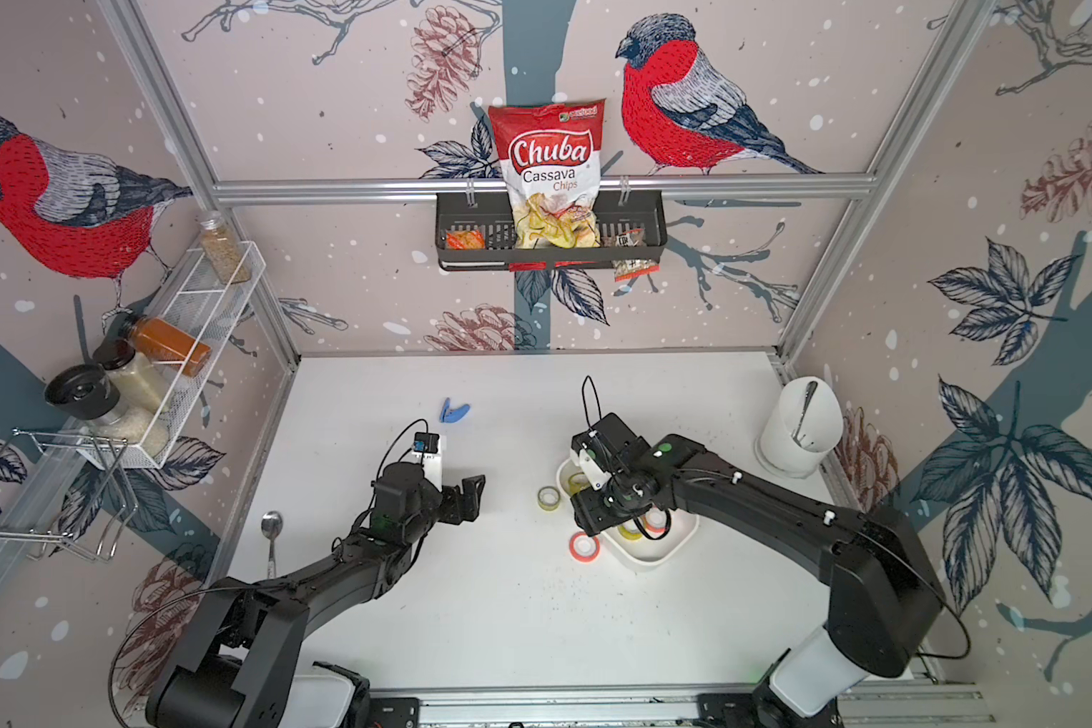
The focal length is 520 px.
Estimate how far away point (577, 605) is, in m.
0.861
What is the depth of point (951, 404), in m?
0.806
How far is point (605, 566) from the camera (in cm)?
90.4
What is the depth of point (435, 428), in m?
1.088
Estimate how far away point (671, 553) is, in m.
0.848
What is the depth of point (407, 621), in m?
0.854
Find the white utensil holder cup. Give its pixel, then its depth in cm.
(802, 429), 97.6 cm
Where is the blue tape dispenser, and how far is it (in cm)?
(450, 414), 109.2 cm
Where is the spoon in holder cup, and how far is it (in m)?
(809, 392), 0.964 m
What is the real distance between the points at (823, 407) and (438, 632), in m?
0.783
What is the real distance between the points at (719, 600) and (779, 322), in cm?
69.0
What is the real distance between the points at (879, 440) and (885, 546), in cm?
63.1
